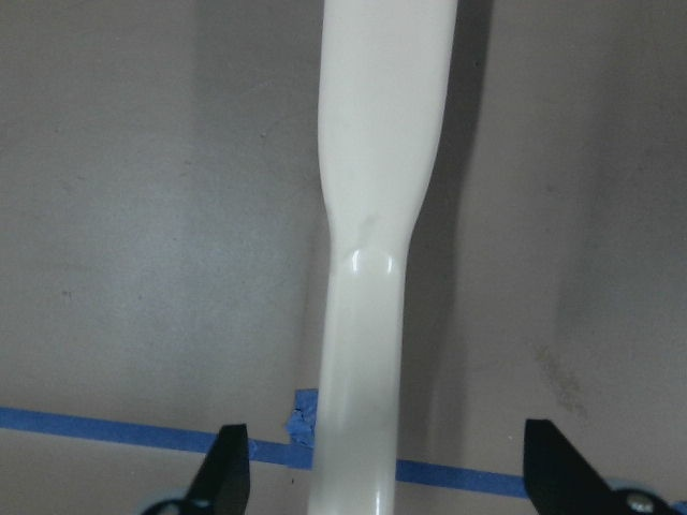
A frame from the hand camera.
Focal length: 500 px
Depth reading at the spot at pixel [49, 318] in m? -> 0.212 meters
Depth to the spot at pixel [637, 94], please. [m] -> 0.193 meters
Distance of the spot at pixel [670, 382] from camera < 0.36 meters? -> Yes
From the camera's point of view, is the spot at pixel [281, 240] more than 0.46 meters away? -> No
